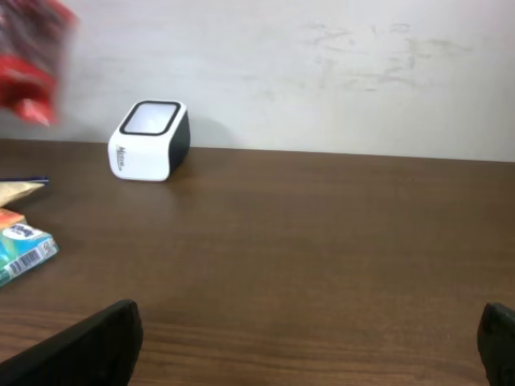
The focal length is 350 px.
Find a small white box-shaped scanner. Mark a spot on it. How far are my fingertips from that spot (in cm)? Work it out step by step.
Where the fingertips would meet: at (307, 319), depth ≈ 9.5 cm
Small white box-shaped scanner: at (150, 138), depth ≈ 49.7 cm
Forward = object depth − fingertip depth = 49.7 − 9.5 = 40.2 cm
Right of the fingertips ≈ -22.5 cm
Down from the fingertips ≈ -11.1 cm
Distance = √(forward² + right² + down²) = √(40.2² + (-22.5)² + (-11.1)²) = 47.4 cm
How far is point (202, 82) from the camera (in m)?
0.59
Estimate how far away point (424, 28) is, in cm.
53.3
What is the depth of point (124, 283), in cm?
33.3
